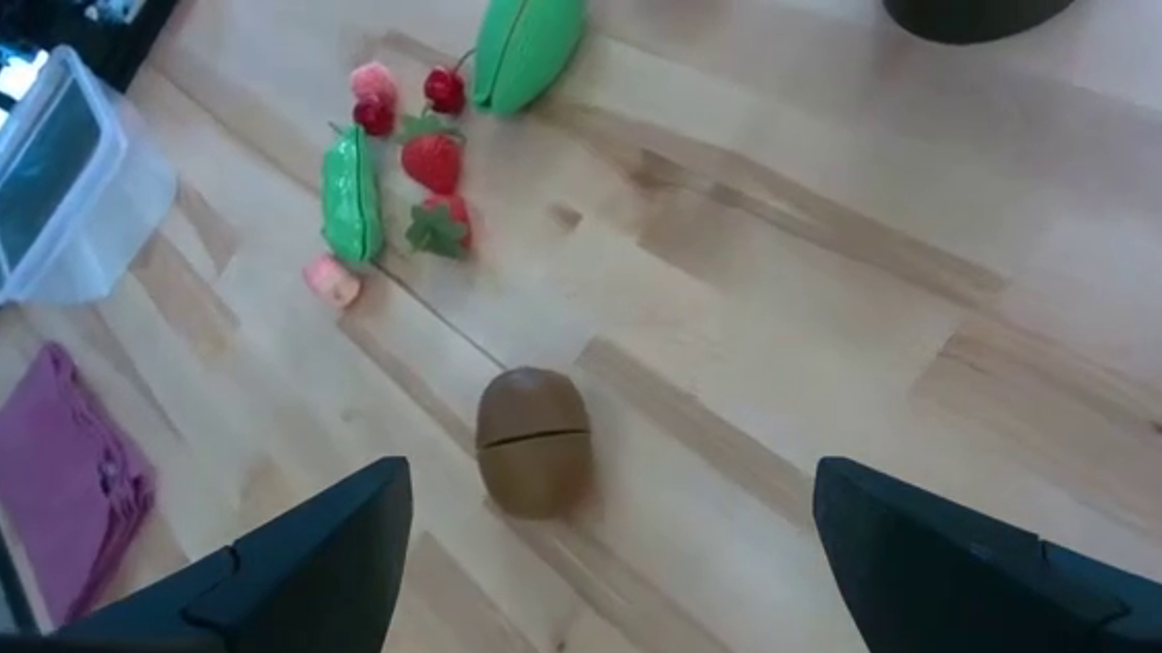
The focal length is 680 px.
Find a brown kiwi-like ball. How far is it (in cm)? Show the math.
Location: (533, 423)
Edges: (535, 370), (535, 517)
Span in the image = 517 − 370 = 147 px
Real span ≈ 6.2 cm
Depth = focal length × real span / span in the image = 680 × 6.2 / 147 = 28.7 cm
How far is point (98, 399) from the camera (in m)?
0.517
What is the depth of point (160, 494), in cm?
45.1
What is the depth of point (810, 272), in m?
0.277
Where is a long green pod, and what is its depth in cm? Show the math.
Location: (353, 216)
Edges: (322, 196), (377, 193)
Span in the image = √((377 − 322)² + (196 − 193)²) = 55 px
Real span ≈ 3.2 cm
Depth = focal length × real span / span in the image = 680 × 3.2 / 55 = 39.6 cm
